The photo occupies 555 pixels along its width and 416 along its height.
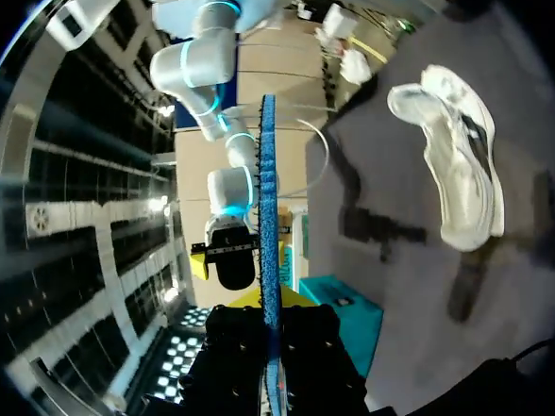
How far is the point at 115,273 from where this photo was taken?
3.72 meters

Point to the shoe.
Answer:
(450, 167)

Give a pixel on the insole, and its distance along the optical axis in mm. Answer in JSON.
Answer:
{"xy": [268, 206], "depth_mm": 80}

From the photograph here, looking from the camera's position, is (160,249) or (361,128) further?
(160,249)

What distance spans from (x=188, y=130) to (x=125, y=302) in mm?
5121

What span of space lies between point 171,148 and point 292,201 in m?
6.51

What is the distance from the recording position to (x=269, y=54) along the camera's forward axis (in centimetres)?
203.3

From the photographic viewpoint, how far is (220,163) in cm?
213.1

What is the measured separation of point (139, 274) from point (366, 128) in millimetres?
6626

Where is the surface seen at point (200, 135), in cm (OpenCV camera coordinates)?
(-85.7, -81.4, 201.2)

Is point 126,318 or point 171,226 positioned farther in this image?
point 171,226

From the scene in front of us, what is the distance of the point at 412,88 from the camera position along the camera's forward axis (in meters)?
0.14

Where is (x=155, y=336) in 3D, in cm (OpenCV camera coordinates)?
(-420.9, 443.4, 486.5)

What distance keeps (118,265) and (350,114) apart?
607.4cm

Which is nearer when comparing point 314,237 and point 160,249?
point 314,237

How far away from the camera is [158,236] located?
6.25 metres

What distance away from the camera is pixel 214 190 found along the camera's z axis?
454 mm

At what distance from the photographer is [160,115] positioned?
5.82 metres

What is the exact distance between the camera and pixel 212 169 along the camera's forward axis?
2133 mm
